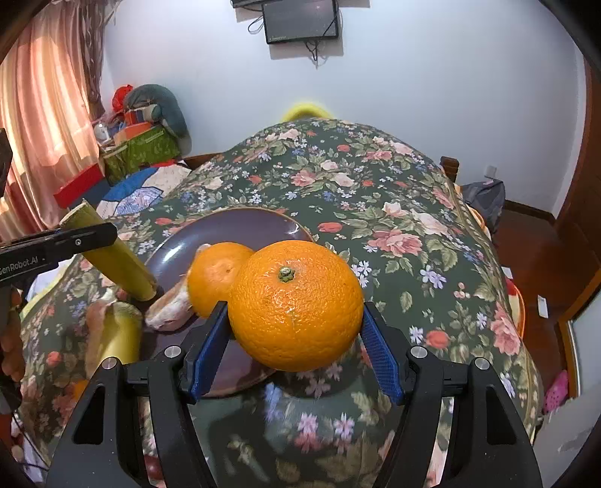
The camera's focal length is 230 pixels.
Can you tell me which is farther away, the small orange fruit at (295, 305) or the dark purple plate at (253, 228)?

the dark purple plate

Is the small orange fruit at (295, 305) more than 9.7 centimetres wide, edge to edge?

no

Please determine how far apart the dark floral cloth at (370, 197) and the dark purple plate at (253, 228) are. I need it in centimetres.

about 18.3 centimetres

